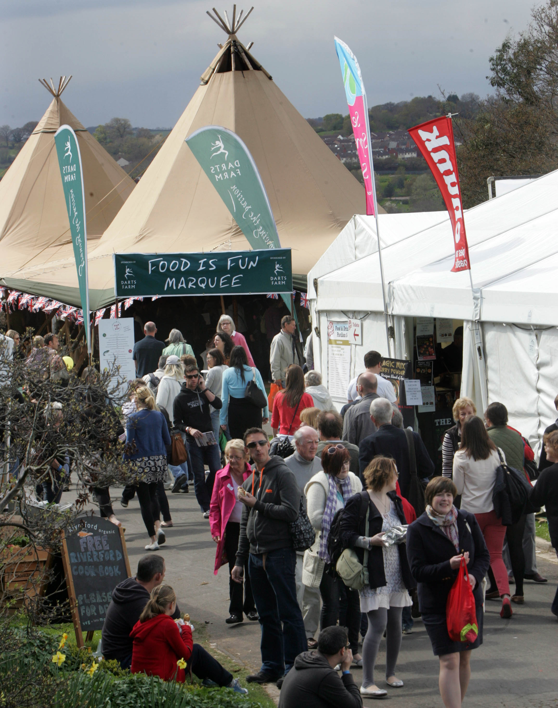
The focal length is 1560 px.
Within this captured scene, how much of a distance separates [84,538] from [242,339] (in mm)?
11797

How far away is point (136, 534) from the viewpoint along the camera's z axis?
56.7 feet

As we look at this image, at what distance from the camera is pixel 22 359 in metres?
9.97

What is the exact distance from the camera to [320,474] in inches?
416

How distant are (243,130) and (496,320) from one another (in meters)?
23.6

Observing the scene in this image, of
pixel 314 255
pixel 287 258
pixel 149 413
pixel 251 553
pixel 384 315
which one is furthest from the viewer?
pixel 314 255

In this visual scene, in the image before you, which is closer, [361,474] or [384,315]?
[361,474]

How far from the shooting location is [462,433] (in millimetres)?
12023

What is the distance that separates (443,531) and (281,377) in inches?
612

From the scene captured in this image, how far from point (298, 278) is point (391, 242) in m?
7.04

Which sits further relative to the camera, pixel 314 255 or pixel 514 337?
pixel 314 255

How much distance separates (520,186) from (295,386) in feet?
37.4

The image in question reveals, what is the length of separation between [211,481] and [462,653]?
919 cm

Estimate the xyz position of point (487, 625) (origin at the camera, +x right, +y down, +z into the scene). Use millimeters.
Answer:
(1565, 2035, 11703)

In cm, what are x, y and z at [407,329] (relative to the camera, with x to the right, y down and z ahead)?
(173, -33, 2100)

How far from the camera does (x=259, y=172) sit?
103 ft

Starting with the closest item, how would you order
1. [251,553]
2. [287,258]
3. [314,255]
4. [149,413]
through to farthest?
1. [251,553]
2. [149,413]
3. [287,258]
4. [314,255]

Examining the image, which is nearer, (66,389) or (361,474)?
(66,389)

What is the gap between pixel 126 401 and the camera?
10187mm

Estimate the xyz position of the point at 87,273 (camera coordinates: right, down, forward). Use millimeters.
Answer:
(-2871, -1204, 23297)

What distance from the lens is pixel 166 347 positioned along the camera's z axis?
25.4 metres

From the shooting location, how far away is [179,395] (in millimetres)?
17922

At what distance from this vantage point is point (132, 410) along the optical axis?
18172 millimetres
